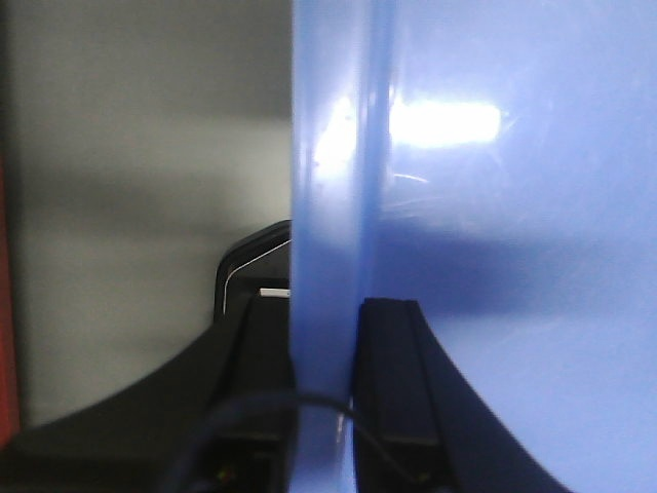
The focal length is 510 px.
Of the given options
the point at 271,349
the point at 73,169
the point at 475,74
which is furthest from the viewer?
the point at 73,169

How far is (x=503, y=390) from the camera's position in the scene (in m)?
0.15

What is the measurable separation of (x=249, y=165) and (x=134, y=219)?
0.777ft

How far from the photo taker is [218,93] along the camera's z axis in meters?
1.11

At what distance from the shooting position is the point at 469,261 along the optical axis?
136mm

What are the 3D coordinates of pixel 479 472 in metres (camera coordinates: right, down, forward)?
(0.020, 0.030, 0.062)

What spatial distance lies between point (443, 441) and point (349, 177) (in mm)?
49

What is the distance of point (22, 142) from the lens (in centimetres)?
107.4

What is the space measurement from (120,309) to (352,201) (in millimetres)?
936

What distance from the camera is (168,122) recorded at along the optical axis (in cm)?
92.3

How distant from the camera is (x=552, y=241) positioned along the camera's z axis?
136mm

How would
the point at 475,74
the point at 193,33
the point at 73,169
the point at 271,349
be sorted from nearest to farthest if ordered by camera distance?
the point at 271,349 < the point at 475,74 < the point at 73,169 < the point at 193,33

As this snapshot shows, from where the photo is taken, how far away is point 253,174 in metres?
1.01

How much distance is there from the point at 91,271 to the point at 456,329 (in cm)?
91.6

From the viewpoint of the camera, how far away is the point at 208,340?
3.39 inches

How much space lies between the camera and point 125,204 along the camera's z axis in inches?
36.51

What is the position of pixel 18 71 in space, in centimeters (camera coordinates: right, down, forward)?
(-67.2, -34.7, 116.1)

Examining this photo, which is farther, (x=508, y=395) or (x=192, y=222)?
(x=192, y=222)

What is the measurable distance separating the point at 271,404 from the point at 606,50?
11.6 centimetres

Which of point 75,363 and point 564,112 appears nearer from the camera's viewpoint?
point 564,112

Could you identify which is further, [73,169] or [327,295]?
[73,169]

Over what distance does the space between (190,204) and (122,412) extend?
915 millimetres

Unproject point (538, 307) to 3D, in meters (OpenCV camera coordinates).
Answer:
(0.062, 0.023, 0.142)
